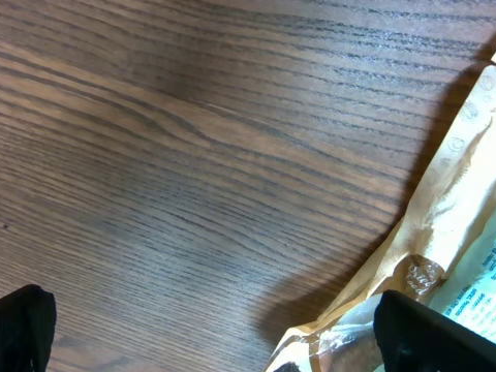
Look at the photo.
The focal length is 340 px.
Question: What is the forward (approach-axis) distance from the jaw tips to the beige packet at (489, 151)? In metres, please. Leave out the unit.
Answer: 0.050

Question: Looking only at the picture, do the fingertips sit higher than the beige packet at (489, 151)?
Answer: no

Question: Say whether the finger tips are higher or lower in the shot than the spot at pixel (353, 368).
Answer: higher

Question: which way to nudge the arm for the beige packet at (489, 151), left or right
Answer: right

